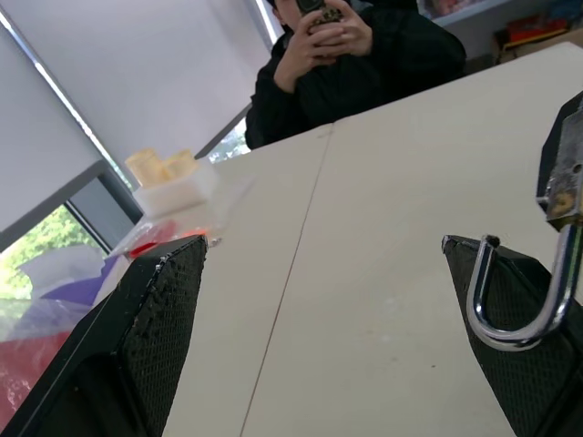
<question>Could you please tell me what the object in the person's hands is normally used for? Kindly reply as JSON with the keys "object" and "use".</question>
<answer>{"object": "phone", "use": "making calls, sending messages and taking photos"}</answer>
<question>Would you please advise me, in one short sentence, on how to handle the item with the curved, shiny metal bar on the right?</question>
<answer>Please grip it firmly by its solid body, as the smooth curved bar may slip.</answer>
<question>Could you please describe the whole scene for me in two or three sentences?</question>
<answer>A pale tabletop with a thin seam fills most of the tilted view, with two black gripper fingers in the foreground and a metal item with a curved bar at the right. A person in dark clothing sits at the far side, and a white container and some plastic bags are on the left. Behind them are pale window blinds, with some greenery visible outside.</answer>
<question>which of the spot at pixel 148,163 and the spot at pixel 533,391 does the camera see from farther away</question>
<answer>It's the spot at pixel 148,163.</answer>
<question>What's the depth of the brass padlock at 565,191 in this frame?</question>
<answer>It's about 63 mm away.</answer>
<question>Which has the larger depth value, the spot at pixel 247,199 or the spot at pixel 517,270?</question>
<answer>The spot at pixel 247,199 lies farther out.</answer>
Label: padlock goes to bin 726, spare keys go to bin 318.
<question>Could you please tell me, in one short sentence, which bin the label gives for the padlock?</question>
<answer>The label says the padlock goes to bin 726.</answer>
